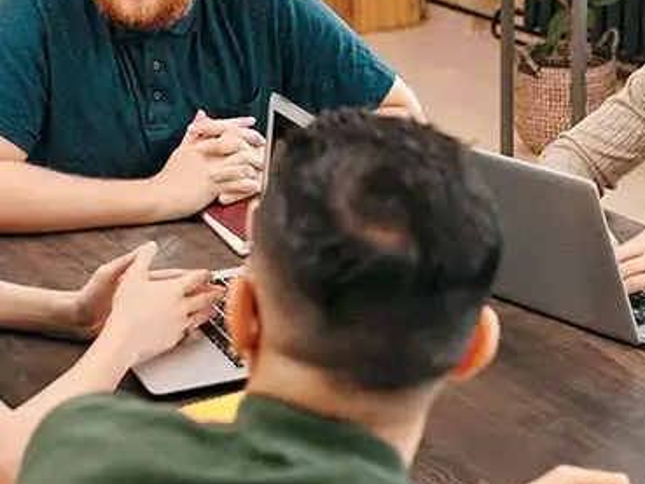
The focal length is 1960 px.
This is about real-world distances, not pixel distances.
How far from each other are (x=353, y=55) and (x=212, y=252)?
0.53 metres

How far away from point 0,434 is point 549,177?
671mm

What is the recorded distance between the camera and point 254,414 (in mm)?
1179

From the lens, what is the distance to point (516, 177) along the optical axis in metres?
2.18

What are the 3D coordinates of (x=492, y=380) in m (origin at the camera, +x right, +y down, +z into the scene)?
(0.18, 0.15, 2.11)

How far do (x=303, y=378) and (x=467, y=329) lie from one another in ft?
0.37

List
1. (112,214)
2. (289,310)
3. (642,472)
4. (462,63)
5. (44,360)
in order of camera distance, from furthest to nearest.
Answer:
(462,63), (112,214), (44,360), (642,472), (289,310)

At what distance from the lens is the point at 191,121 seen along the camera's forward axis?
9.38 ft

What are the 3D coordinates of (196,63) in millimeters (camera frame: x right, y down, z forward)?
(-185, -262, 2869)

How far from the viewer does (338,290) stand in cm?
117

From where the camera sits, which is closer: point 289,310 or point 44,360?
point 289,310

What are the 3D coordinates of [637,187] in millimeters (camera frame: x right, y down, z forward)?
(891, -154, 5571)

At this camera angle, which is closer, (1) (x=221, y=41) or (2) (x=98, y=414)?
(2) (x=98, y=414)

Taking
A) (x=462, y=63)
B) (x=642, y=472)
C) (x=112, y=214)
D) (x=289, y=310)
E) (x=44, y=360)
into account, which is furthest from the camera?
(x=462, y=63)

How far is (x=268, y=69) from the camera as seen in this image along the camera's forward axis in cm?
292

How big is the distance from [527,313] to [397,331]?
3.72 ft

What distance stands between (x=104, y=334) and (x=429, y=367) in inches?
36.9

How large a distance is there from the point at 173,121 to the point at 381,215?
1.70m

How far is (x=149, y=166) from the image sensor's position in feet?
9.38

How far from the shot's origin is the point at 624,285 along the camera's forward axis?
221 centimetres

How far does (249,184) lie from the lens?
272cm

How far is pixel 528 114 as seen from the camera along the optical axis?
585 centimetres

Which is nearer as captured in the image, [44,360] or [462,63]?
[44,360]
